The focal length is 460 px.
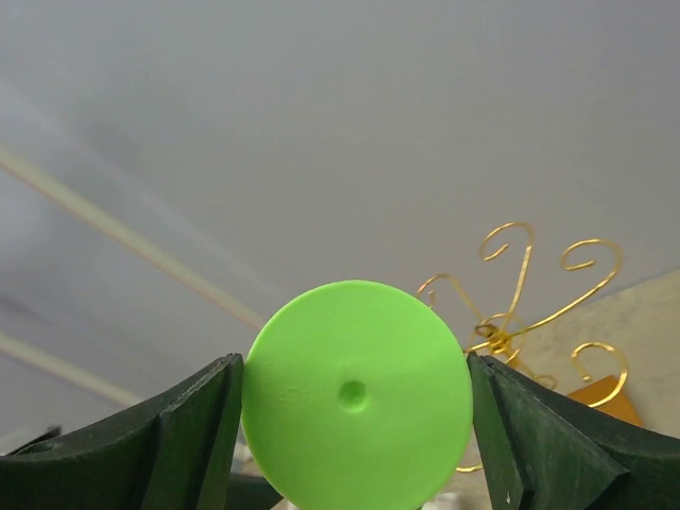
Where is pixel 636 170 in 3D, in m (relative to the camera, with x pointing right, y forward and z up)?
(0.383, 0.572, 0.109)

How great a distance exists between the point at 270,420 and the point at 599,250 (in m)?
0.66

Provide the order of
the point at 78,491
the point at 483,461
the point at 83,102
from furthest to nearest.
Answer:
the point at 83,102 → the point at 483,461 → the point at 78,491

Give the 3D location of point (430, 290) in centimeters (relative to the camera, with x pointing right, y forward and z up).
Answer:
(15.1, 75.9, -5.9)

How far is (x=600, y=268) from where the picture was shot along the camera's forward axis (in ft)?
2.25

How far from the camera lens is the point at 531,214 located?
2.093ft

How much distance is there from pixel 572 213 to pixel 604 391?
0.25 metres

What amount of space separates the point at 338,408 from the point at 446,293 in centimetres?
64.6

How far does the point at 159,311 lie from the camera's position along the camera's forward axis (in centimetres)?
88.3

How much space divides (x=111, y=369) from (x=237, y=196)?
21.09 inches

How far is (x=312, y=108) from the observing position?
58.0 cm

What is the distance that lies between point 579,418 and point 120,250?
0.81 m

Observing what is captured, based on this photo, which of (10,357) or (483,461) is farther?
(10,357)

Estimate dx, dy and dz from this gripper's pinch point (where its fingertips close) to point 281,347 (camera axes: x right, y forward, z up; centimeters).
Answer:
(-2.5, 0.0, -0.1)

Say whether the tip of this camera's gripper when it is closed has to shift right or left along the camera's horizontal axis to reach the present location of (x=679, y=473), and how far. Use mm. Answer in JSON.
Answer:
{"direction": "right", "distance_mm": 31}

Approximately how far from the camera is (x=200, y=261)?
0.79 meters

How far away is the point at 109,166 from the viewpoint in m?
0.68

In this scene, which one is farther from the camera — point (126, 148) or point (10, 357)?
point (10, 357)

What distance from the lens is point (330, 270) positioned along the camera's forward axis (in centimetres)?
76.2

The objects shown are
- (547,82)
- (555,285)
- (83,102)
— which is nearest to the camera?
(547,82)

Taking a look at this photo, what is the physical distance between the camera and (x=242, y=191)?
67.7 cm

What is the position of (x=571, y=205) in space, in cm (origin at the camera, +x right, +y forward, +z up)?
(32.0, 62.0, 6.8)

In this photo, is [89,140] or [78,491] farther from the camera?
[89,140]

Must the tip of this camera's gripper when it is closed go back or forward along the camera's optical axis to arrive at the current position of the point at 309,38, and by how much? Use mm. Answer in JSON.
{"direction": "forward", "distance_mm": 379}

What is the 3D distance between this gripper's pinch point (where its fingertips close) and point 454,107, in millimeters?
475

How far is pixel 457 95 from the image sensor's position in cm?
54.3

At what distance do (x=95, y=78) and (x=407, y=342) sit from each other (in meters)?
0.61
